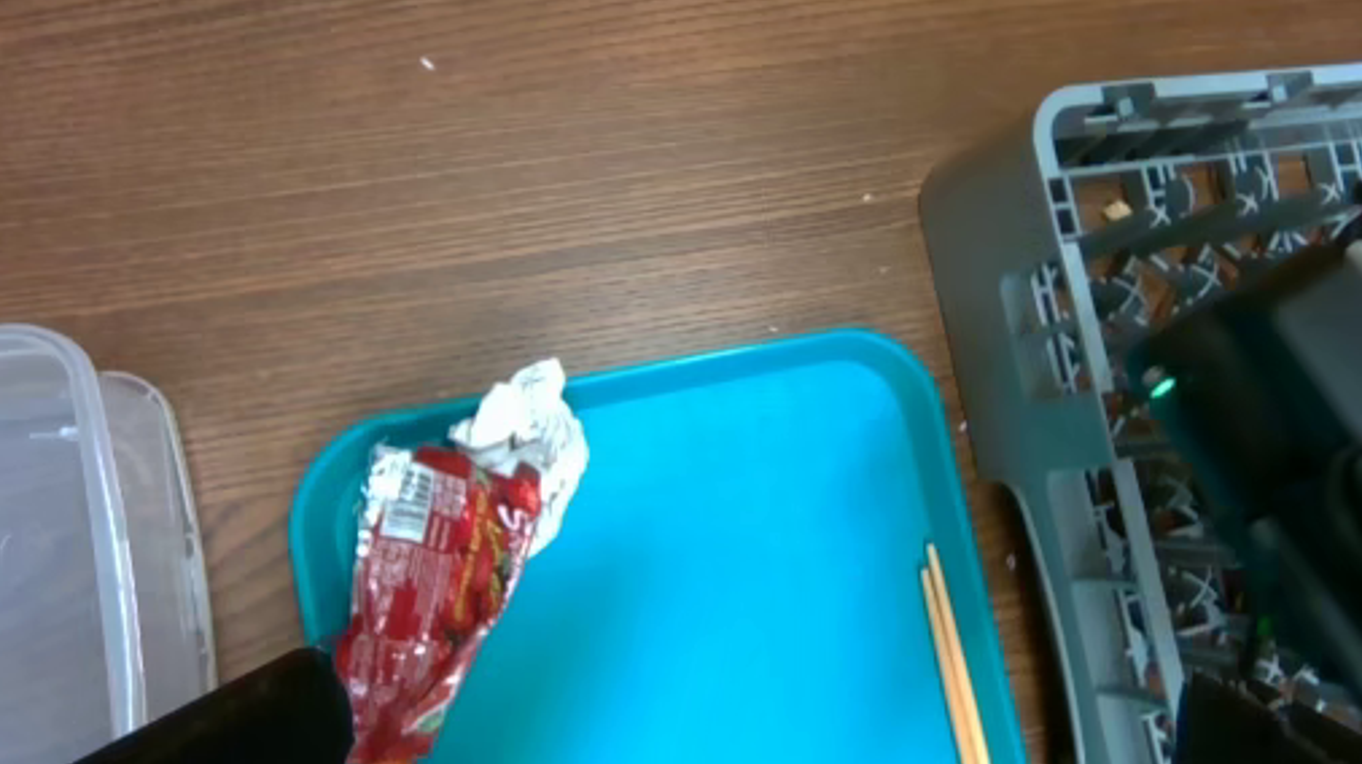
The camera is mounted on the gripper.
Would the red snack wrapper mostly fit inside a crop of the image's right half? no
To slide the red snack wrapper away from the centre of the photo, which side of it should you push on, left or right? right
